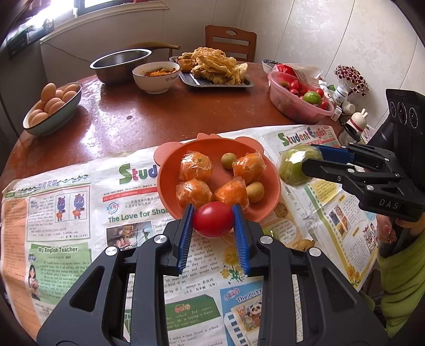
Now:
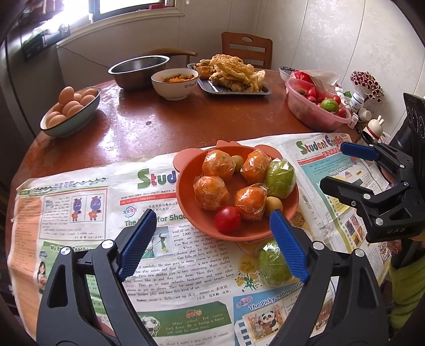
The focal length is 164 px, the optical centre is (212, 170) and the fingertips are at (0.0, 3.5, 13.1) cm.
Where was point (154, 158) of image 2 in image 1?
[136, 153]
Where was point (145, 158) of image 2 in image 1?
[127, 153]
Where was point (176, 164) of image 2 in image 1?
[157, 158]
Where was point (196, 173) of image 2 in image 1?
[176, 167]
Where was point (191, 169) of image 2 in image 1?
[171, 163]
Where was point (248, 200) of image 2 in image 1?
[229, 193]
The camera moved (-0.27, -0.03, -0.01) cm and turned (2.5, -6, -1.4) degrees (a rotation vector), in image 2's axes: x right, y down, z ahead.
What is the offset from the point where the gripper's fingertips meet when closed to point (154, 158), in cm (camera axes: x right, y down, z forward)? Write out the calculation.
In image 1: (136, 153)
Lens distortion: small
With the camera's turn undone = (136, 153) rotated by (-2.5, 6, 1.4) degrees = (157, 159)
Shift in x = 157 − 154 = 3 px, too small to triangulate
Estimated depth ≈ 23.5 cm
Right of the camera ≈ -8.6 cm
Down from the camera ≈ -1.7 cm
Offset = (right, down, depth) − fingertips = (-8.6, -1.7, 23.5) − (0.0, 3.5, 13.1) = (-8.6, -5.2, 10.4) cm
If I closed now, would that point be between the fingertips? no
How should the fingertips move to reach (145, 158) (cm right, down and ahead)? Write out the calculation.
In image 1: (127, 153)
Lens distortion: too large to triangulate
Estimated depth ≈ 23.2 cm
Right of the camera ≈ -10.0 cm
Down from the camera ≈ -1.8 cm
Offset = (right, down, depth) − fingertips = (-10.0, -1.8, 23.2) − (0.0, 3.5, 13.1) = (-10.0, -5.3, 10.1) cm
If I closed now, would that point be between the fingertips? no
